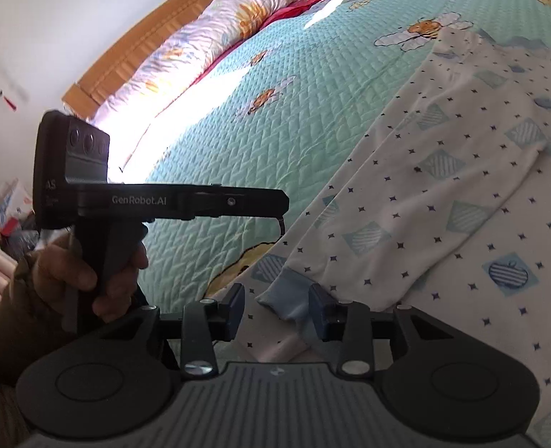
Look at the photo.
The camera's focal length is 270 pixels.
What's the camera's distance to pixel (437, 71)? Use mm.
around 221 mm
What's the camera's distance to pixel (459, 124)? Use mm.
around 174 mm
What's the camera's distance to pixel (96, 406)? Use mm.
around 40 mm
What's the camera's distance to pixel (212, 154)? Use mm.
around 441 mm
What's the camera's distance to pixel (279, 245)? Use mm.
around 216 mm
